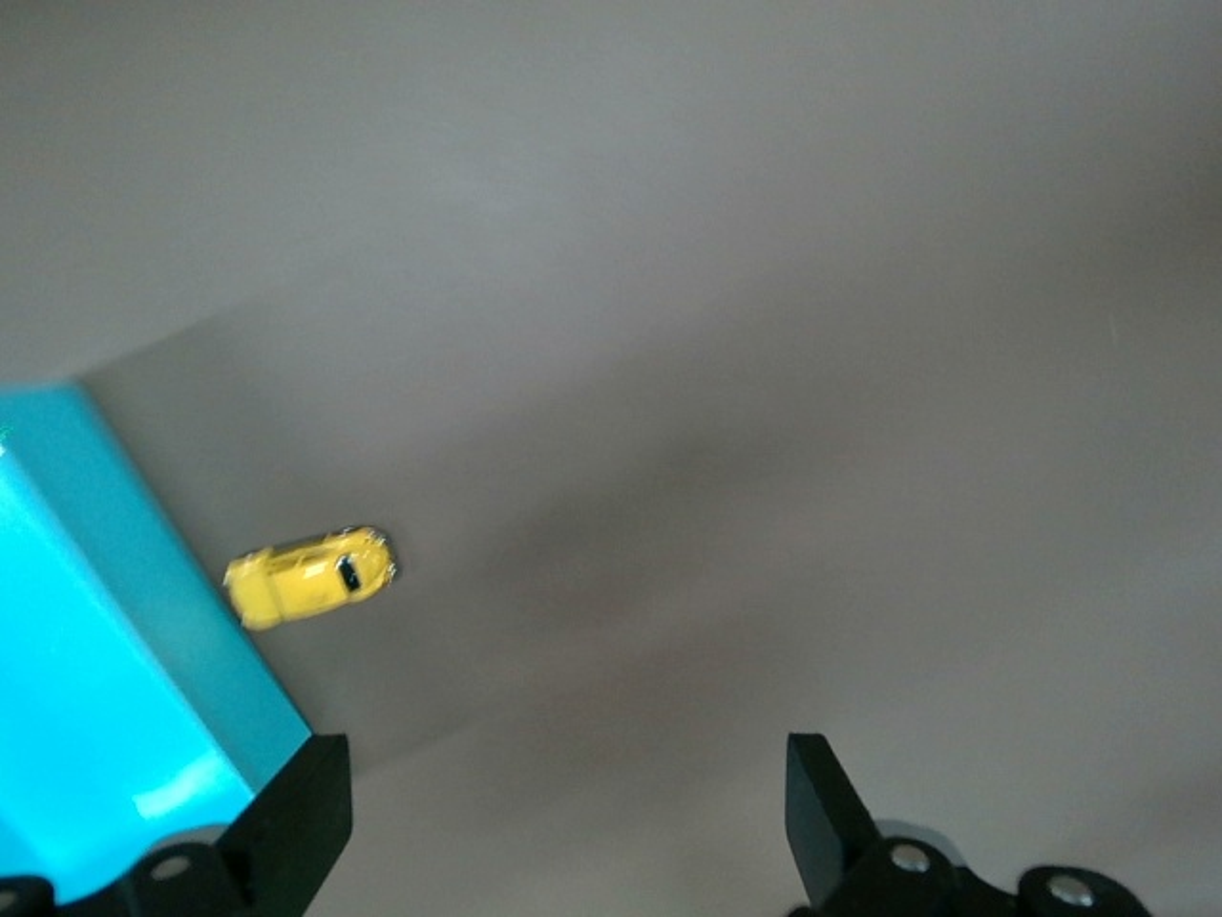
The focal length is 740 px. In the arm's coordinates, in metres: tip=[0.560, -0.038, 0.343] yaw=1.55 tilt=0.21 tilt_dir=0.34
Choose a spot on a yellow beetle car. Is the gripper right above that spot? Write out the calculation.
Yellow beetle car: at (308, 577)
Going straight down, the gripper lands at: (561, 421)
Error right in the image ≈ -0.166 m
Error up in the image ≈ -0.090 m
Image right, in the arm's axes = (cos(yaw), sin(yaw)) = (cos(1.55), sin(1.55)) = (0.021, 1.000)
Image up, in the arm's axes = (-sin(yaw), cos(yaw)) = (-1.000, 0.021)
Move = error right · image right + error up · image up = -0.166 · (0.021, 1.000) + (-0.090) · (-1.000, 0.021) = (0.087, -0.168) m
Target = tip + move = (0.560, -0.038) + (0.087, -0.168) = (0.647, -0.206) m
Distance to move = √(0.087² + (-0.168)²) = 0.189 m
Lined up (within 0.02 m)? 0.189 ≥ 0.02, so no
